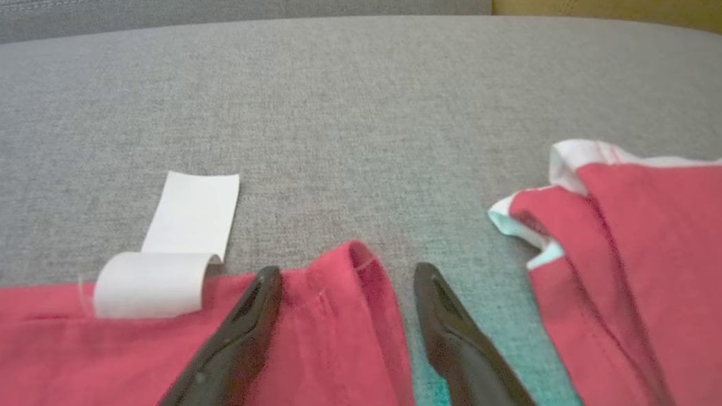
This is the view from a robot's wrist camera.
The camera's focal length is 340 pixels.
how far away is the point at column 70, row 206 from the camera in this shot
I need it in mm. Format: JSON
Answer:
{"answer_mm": 109}
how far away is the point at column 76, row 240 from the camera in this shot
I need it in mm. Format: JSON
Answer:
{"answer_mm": 101}
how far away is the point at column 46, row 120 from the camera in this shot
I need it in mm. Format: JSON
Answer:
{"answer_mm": 137}
